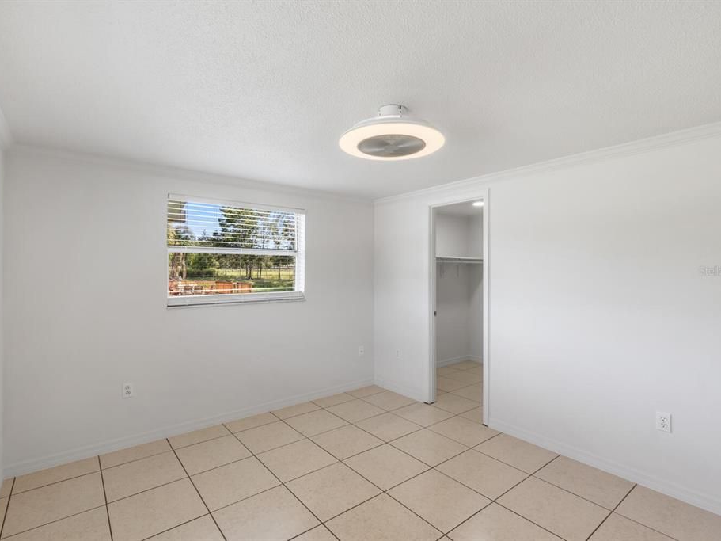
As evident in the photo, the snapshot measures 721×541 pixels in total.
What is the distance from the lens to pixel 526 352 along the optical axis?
3301 mm

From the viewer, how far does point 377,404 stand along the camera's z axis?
408 cm

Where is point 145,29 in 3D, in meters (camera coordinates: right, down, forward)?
(-0.78, -0.88, 1.37)

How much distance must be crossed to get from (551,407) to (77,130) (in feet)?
12.8

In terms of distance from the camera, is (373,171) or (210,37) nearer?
(210,37)

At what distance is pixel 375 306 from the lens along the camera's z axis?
15.6ft

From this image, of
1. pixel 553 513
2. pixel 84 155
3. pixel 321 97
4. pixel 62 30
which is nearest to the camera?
pixel 62 30

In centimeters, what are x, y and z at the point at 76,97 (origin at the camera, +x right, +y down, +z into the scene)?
(-144, -87, 189)

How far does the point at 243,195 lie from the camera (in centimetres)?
367

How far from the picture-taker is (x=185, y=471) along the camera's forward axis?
105 inches

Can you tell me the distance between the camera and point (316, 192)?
4.16 metres

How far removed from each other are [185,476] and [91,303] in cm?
146

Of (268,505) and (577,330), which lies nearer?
(268,505)

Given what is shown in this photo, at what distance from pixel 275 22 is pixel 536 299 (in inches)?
110

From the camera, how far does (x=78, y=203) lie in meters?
2.79

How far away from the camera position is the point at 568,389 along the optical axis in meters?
3.03

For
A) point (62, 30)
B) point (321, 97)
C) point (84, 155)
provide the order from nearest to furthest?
point (62, 30)
point (321, 97)
point (84, 155)

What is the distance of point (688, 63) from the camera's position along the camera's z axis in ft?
5.47

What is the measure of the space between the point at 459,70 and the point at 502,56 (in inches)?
7.0

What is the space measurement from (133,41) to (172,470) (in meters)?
2.65

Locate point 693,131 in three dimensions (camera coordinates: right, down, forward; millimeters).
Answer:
(2010, -843, 2411)

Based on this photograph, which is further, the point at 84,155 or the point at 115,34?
the point at 84,155

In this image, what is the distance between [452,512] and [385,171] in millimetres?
2513
